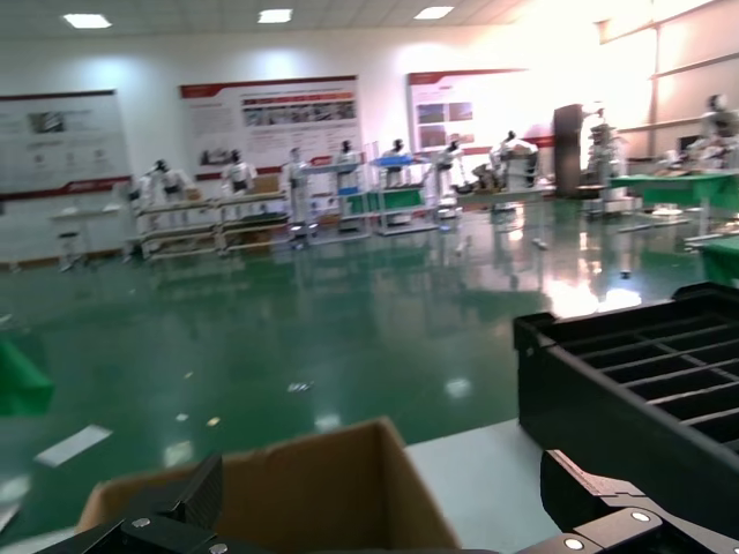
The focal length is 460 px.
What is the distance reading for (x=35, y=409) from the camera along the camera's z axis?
154.6cm

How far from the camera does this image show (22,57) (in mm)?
5977

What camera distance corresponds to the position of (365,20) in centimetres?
680.1

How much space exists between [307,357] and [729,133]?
533.8cm

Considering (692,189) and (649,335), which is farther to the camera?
(692,189)

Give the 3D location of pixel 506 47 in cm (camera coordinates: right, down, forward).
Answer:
(228.1, -370.6, 734.0)

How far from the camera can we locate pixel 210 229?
6.36 meters

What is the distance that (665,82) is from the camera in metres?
6.44

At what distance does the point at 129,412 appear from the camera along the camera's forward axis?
239.4 cm

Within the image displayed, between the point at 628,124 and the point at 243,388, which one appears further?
the point at 628,124

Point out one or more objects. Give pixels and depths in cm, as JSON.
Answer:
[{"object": "glossy green floor", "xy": [345, 335], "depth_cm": 321.4}]

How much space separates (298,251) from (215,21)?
11.195 ft

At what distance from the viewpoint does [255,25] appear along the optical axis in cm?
660.7

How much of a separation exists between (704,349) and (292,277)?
444.5 cm

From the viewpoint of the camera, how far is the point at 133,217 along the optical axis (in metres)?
6.43

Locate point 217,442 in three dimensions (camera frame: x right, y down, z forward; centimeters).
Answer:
(-68.4, 77.1, 207.2)

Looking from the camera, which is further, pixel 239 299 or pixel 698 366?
pixel 239 299

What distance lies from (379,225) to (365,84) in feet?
7.62
